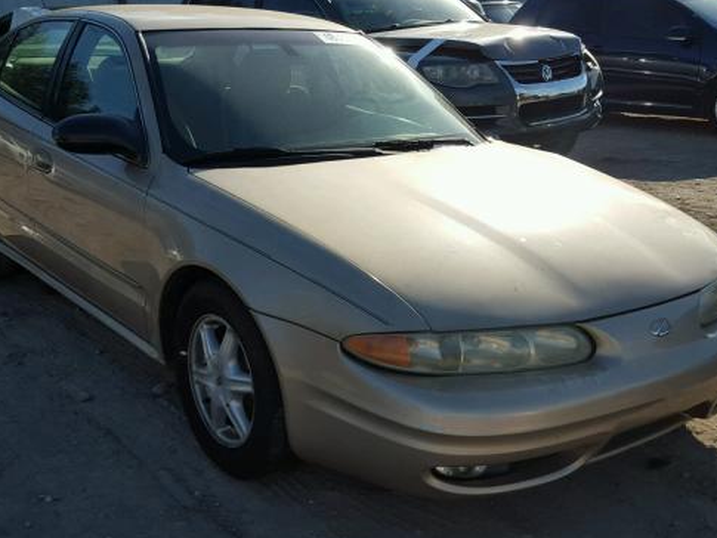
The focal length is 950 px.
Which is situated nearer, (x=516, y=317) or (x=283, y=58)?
(x=516, y=317)

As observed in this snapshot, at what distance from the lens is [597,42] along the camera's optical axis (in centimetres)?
1136

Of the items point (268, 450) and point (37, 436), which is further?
point (37, 436)

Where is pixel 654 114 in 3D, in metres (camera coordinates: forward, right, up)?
(11.08, 3.46, 1.81)

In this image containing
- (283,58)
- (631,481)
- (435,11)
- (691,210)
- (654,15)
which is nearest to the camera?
(631,481)

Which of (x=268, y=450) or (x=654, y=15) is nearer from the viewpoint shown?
(x=268, y=450)

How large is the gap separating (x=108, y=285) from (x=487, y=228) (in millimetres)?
1645

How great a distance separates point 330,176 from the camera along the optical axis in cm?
346

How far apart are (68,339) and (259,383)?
1962 millimetres

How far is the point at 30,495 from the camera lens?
10.5ft

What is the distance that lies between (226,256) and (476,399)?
977 millimetres

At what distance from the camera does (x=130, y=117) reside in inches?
149

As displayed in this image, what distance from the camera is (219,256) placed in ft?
10.2

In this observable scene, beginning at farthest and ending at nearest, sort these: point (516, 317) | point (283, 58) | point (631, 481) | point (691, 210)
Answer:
point (691, 210), point (283, 58), point (631, 481), point (516, 317)

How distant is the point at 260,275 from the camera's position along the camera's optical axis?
2963 millimetres

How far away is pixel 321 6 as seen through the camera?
26.4 ft

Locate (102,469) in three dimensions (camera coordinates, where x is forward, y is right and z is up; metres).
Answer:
(3.37, -0.91, -0.71)

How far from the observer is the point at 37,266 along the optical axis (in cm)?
463

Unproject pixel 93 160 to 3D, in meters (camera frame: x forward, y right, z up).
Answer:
(3.89, -1.09, 0.45)

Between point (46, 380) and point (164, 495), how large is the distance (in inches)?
47.6

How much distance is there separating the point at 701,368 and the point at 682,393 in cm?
11

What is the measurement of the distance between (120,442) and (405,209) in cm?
140

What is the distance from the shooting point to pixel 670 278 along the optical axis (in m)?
2.99
